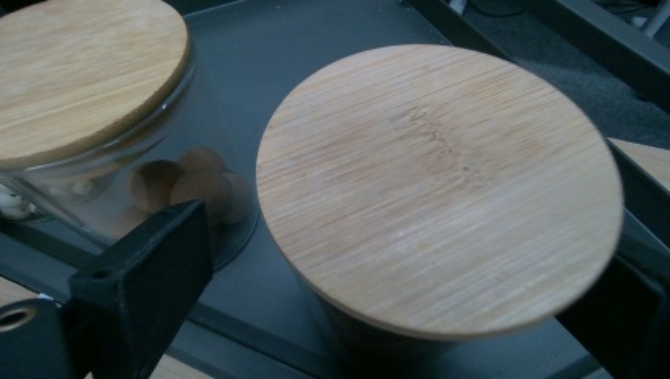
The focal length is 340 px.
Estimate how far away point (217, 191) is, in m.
0.12
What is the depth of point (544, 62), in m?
1.32
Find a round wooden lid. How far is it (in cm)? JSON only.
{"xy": [438, 185], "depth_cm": 6.3}
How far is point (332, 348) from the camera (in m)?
0.13
